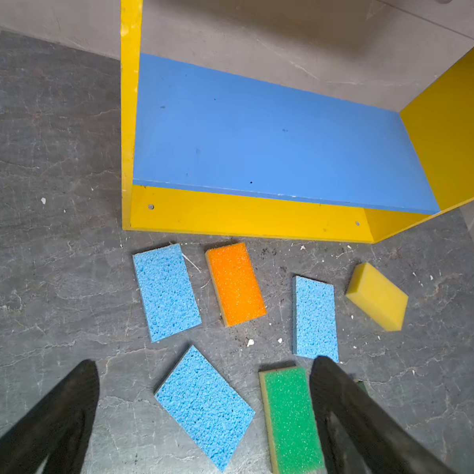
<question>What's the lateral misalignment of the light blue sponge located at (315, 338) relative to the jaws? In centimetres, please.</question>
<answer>Lining my fingers up with the light blue sponge located at (315, 338) takes a sideways move of 18.3 cm to the right.</answer>
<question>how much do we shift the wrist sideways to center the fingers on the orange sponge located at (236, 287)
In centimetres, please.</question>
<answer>Measured left/right from the fingertips, the orange sponge located at (236, 287) sits 5.4 cm to the right.</answer>
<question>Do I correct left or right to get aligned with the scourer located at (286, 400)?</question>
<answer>To center on the scourer located at (286, 400), the arm must translate right.</answer>
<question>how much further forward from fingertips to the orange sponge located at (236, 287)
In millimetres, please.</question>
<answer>Counting only the direction the gripper points, the orange sponge located at (236, 287) is ahead of the jaw tips by 271 mm.</answer>
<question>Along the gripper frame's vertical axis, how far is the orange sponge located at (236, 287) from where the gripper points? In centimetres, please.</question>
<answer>The up/down move of the end effector in its own frame that lines it up with the orange sponge located at (236, 287) is 18.1 cm down.</answer>
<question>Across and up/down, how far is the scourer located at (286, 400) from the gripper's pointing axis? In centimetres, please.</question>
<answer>The sideways and vertical offset from the gripper's axis to the scourer located at (286, 400) is 11.8 cm to the right and 28.7 cm down.</answer>
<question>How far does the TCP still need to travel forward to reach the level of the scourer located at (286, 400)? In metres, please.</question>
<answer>Moving straight along its axis, the tool tip reaches the level of the scourer located at (286, 400) after 0.168 m.</answer>
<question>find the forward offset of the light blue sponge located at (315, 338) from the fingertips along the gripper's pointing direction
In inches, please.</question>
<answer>The forward offset of the light blue sponge located at (315, 338) from the gripper's fingertips along the gripper's pointing direction is 9.6 in.</answer>
